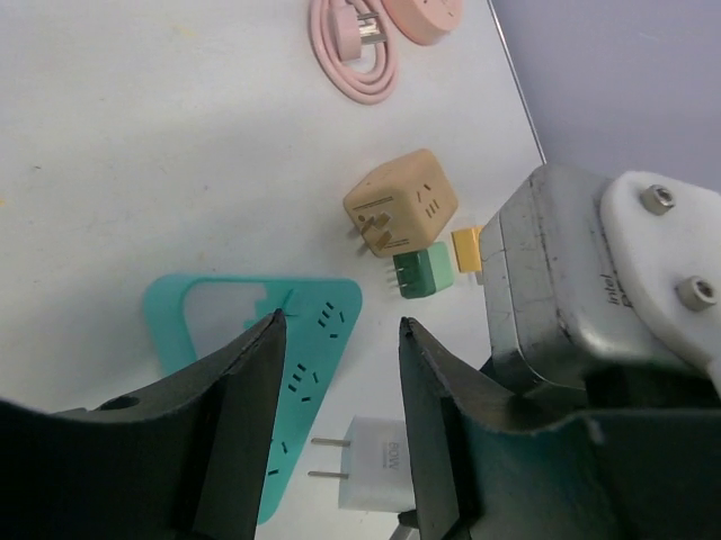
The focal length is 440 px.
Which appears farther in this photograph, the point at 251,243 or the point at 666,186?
the point at 251,243

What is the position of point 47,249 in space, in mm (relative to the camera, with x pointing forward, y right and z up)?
(201, -144, 11)

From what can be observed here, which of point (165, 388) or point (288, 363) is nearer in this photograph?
point (165, 388)

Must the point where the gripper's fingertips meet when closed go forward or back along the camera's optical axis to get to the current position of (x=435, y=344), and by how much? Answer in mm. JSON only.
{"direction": "back", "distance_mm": 34}

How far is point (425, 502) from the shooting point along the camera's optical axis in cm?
9.3

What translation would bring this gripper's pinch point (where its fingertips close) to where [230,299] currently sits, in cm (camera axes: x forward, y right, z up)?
(6.2, -5.6, 0.5)

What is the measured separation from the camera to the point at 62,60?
215 mm

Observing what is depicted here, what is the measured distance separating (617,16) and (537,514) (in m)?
0.675

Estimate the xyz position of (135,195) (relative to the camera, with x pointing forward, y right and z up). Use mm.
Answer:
(231, -118, 41)

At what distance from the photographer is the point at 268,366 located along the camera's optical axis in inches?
4.75

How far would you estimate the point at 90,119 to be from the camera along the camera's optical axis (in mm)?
220

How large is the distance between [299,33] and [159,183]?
0.167 metres

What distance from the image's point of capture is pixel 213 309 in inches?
8.04

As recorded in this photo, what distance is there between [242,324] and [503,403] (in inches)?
6.39

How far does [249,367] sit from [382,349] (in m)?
0.252

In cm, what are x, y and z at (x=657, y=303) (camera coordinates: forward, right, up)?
(6.5, 4.4, -0.5)

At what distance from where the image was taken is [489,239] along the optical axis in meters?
0.095

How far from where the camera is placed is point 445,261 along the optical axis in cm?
37.4

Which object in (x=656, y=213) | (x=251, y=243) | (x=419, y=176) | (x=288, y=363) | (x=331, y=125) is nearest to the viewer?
(x=656, y=213)

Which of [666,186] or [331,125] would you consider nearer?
[666,186]

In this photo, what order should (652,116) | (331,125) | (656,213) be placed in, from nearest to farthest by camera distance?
(656,213), (331,125), (652,116)

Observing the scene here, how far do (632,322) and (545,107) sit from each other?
0.672 meters

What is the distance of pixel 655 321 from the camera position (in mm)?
65

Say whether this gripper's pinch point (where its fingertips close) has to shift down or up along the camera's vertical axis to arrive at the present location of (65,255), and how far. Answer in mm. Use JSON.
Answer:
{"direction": "up", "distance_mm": 26}

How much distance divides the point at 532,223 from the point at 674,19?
2.034 feet

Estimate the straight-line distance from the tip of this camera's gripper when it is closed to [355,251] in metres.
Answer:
0.191

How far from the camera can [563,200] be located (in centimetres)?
7.7
